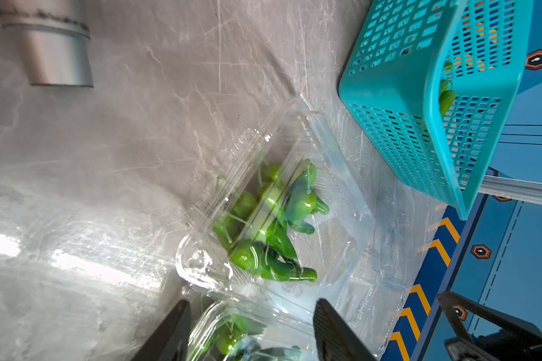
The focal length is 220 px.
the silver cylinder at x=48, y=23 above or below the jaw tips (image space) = above
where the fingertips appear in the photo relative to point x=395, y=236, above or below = below
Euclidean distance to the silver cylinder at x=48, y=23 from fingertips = 0.143 meters
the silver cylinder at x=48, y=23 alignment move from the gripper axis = 0.085 meters left, then 0.105 meters up
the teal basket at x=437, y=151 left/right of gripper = right
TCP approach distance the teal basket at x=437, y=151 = 0.124 meters
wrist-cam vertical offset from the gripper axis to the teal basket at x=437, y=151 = 0.029 meters up
